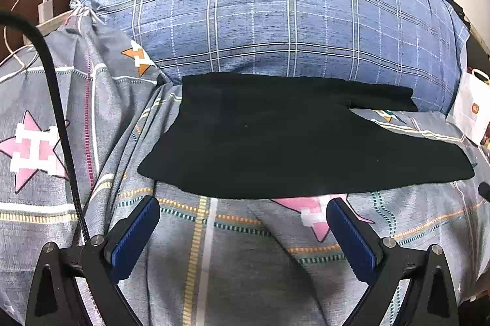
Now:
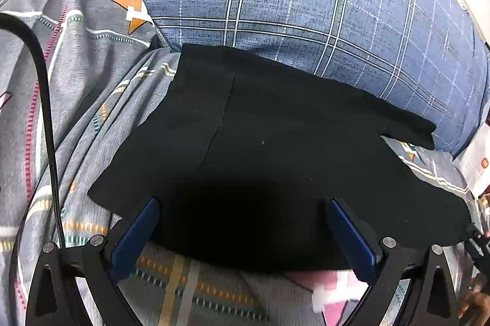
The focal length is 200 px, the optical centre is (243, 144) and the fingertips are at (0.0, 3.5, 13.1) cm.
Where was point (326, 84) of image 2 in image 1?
[296, 81]
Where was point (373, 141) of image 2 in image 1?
[344, 114]
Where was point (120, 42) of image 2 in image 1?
[135, 83]
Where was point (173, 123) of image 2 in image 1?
[186, 128]
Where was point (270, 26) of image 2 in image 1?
[242, 49]
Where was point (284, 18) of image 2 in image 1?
[251, 40]
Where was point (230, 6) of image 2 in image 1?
[209, 41]
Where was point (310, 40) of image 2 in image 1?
[275, 51]
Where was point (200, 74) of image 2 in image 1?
[199, 95]
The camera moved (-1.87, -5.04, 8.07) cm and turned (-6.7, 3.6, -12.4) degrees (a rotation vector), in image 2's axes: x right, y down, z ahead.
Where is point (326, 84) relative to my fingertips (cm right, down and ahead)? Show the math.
Same point in image 1: (296, 81)
Lens distortion: too large to triangulate
Depth ≈ 28.4 cm
Right of the camera ≈ 13.0 cm
Down from the camera ≈ -9.5 cm
Offset = (right, down, depth) − fingertips = (13.0, -9.5, 28.4) − (0.0, 3.5, 13.1) = (13.0, -13.0, 15.3) cm
Between the fingers? no
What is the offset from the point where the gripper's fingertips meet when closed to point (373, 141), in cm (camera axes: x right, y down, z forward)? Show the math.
Same point in image 1: (344, 114)
Lens distortion: too large to triangulate
Depth ≈ 19.1 cm
Right of the camera ≈ 14.7 cm
Down from the camera ≈ -0.4 cm
Offset = (right, down, depth) − fingertips = (14.7, -0.4, 19.1) − (0.0, 3.5, 13.1) = (14.7, -3.9, 6.0) cm
Between the fingers? no
